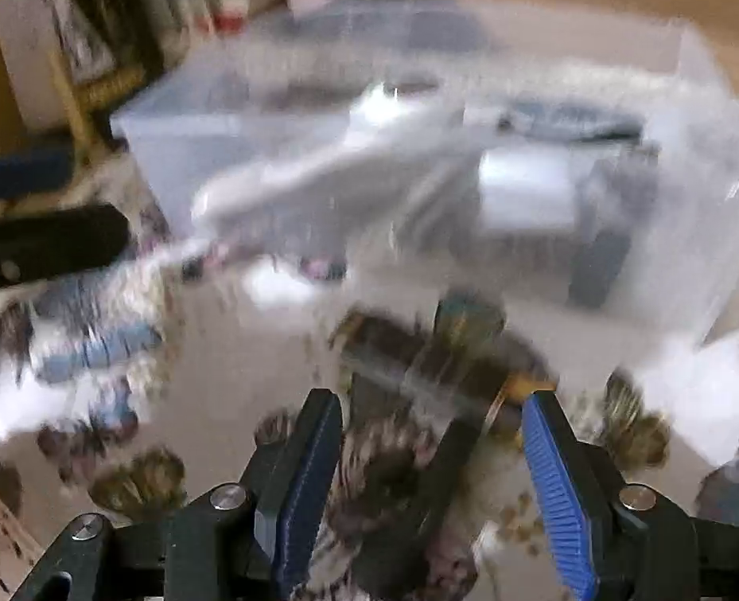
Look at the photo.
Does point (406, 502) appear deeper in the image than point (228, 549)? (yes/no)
Yes
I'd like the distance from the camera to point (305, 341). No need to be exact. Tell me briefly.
About 7 inches from the camera.
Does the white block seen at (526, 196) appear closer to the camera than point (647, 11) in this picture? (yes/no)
Yes
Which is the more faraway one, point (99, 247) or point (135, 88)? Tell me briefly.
Farther: point (135, 88)
